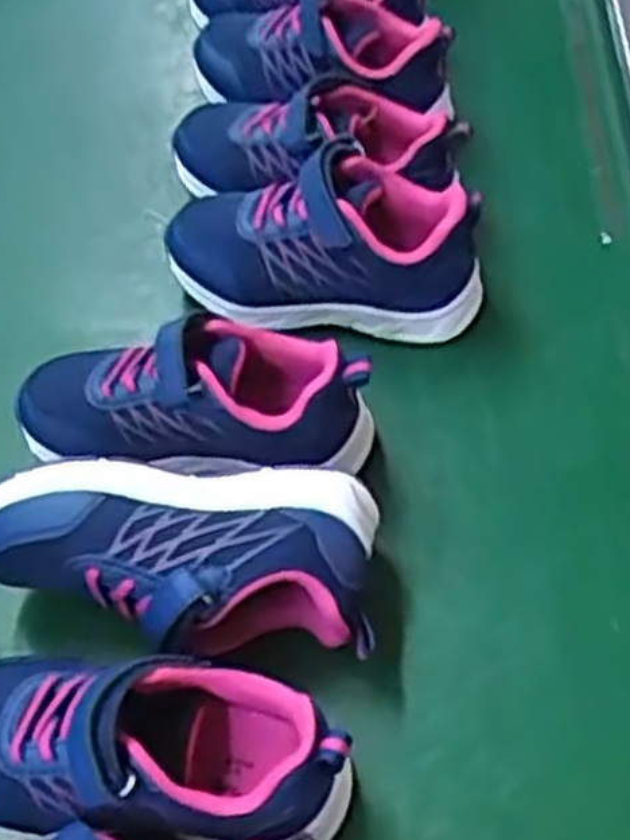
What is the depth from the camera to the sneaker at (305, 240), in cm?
55.7
